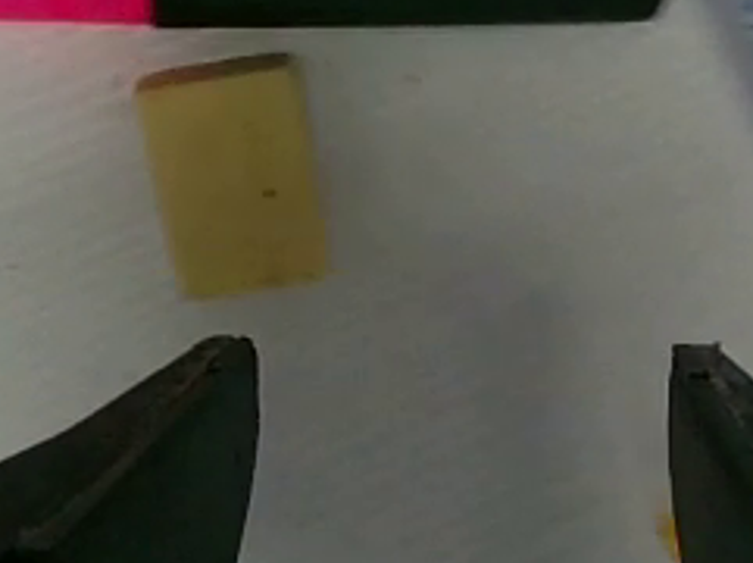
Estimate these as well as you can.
Q: Is the breadth of the yellowish eraser seen at [223, 123] smaller than 0.9 cm?
A: no
Q: How long is the yellowish eraser seen at [223, 123], as best you can tell?
A: roughly 3.3 cm
